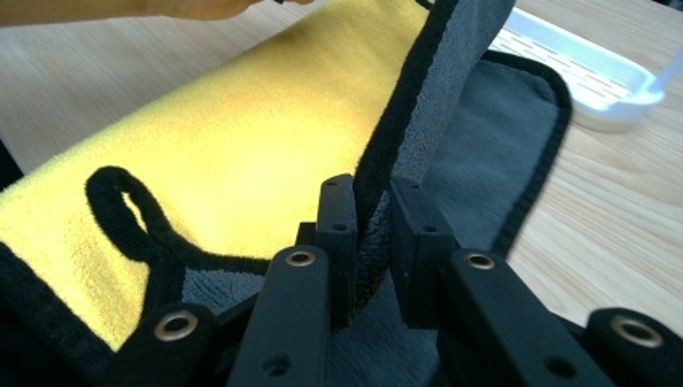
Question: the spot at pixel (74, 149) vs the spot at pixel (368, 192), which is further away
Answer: the spot at pixel (74, 149)

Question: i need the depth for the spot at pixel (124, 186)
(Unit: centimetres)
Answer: 15.1 centimeters

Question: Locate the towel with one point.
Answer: (435, 104)

